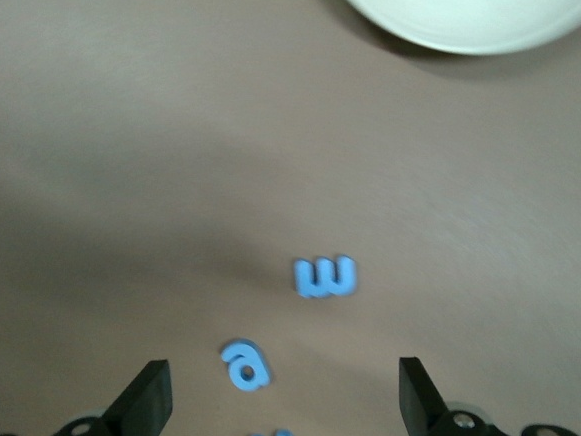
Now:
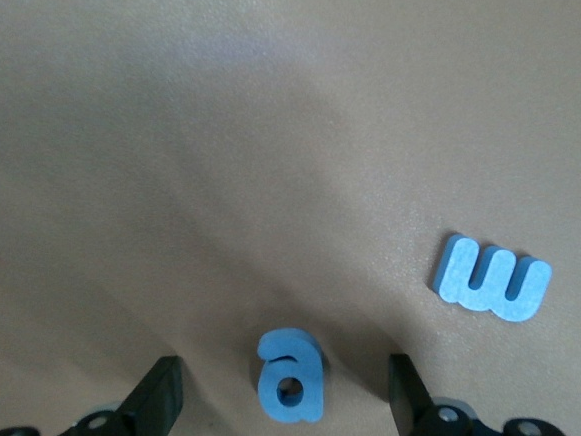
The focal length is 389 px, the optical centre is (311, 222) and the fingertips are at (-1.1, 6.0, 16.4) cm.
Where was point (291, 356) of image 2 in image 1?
[241, 354]
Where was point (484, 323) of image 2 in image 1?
[330, 302]
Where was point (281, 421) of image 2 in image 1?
[252, 391]
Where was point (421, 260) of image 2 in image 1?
[287, 279]
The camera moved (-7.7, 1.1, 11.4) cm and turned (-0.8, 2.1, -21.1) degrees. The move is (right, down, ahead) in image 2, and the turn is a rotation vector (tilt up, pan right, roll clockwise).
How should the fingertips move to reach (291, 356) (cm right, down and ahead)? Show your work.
Match in image 1: (241, 354)
Lens distortion: small
With the camera's turn undone = (241, 354) rotated by (0.8, -2.1, 21.1) degrees = (185, 313)
Shift in x = 185 − 291 = -106 px
Pixels from centre = 185 − 311 = -126 px
Depth = (focal length × move right − pixels from centre × move ahead) ÷ shift = (389 × (-7.7) − (-126) × 11.4) ÷ (-106) = (-2995.3 − (-1436.4)) ÷ (-106) = -1558.9 ÷ (-106) = 14.7 cm
Right of the camera = (x − centre x) × depth ÷ focal length = (291 − 311) × 14.7 ÷ 389 = -0.8 cm
Down from the camera = (y − centre y) × depth ÷ focal length = (356 − 222) × 14.7 ÷ 389 = 5.1 cm
From the fingertips = (right, down, depth) − fingertips = (-0.8, 5.1, 14.7) − (-1.1, 6.0, 16.4) = (0.3, -0.9, -1.7) cm
Between the fingers? maybe
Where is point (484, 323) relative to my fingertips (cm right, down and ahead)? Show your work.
Match in image 1: (330, 302)
Lens distortion: small
With the camera's turn undone = (330, 302) rotated by (0.8, -2.1, 21.1) degrees = (287, 295)
Shift in x = 287 − 484 = -197 px
Pixels from centre = 287 − 311 = -24 px
Depth = (focal length × move right − pixels from centre × move ahead) ÷ shift = (389 × (-7.7) − (-24) × 11.4) ÷ (-197) = (-2995.3 − (-273.6)) ÷ (-197) = -2721.7 ÷ (-197) = 13.8 cm
Right of the camera = (x − centre x) × depth ÷ focal length = (484 − 311) × 13.8 ÷ 389 = 6.1 cm
Down from the camera = (y − centre y) × depth ÷ focal length = (323 − 222) × 13.8 ÷ 389 = 3.6 cm
From the fingertips = (right, down, depth) − fingertips = (6.1, 3.6, 13.8) − (-1.1, 6.0, 16.4) = (7.2, -2.4, -2.6) cm
Between the fingers? no
